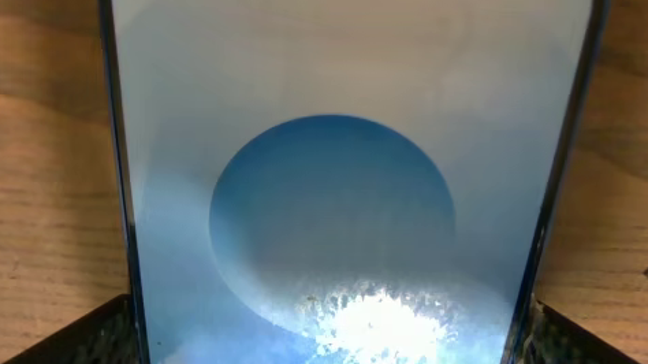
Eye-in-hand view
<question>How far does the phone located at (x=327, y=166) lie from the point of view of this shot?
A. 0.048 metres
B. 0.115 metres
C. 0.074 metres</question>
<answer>C.</answer>
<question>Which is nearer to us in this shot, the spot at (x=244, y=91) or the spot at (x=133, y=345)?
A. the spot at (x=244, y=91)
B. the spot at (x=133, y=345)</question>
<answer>A.</answer>
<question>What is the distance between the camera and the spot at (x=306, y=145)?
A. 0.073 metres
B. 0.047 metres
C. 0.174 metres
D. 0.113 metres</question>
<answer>A.</answer>
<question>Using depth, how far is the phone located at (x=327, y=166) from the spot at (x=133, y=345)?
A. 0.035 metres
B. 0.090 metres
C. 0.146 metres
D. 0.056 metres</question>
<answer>D.</answer>
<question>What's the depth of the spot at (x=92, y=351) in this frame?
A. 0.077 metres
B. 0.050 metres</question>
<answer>A.</answer>
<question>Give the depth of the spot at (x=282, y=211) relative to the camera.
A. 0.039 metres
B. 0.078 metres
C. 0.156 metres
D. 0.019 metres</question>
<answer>B.</answer>
